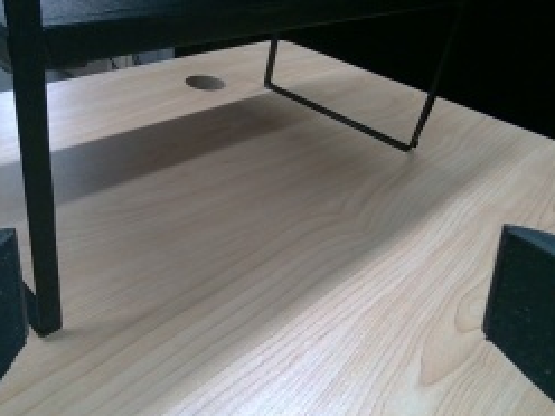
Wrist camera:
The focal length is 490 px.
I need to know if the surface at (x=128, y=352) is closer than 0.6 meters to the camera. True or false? true
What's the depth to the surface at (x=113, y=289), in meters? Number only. 0.335
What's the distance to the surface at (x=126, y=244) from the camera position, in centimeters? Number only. 37.9
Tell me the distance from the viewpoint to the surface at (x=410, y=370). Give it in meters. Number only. 0.335
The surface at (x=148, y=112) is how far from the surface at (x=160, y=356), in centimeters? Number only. 37.3
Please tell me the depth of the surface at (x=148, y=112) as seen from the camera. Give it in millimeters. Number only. 590
